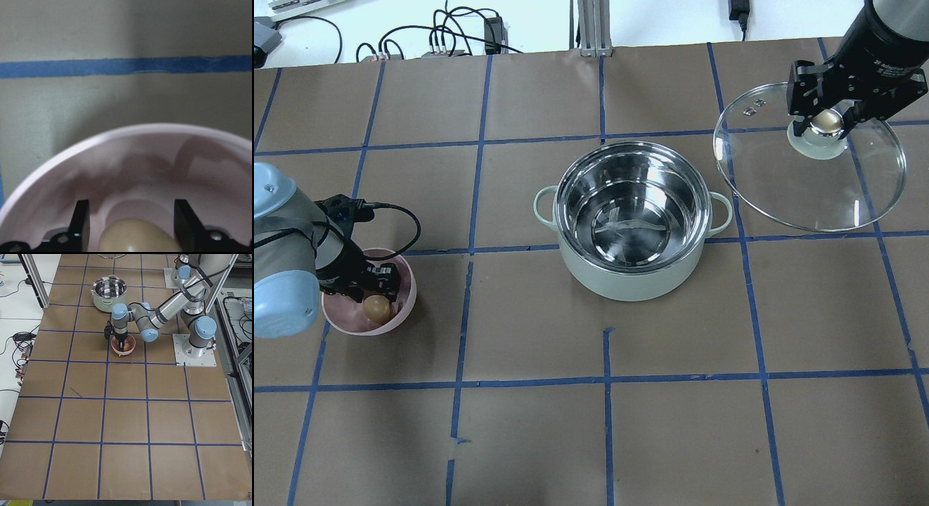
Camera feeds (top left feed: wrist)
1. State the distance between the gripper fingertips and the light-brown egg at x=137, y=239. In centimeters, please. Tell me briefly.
From the fingertips, the distance to the light-brown egg at x=137, y=239 comes to 1.7 cm.
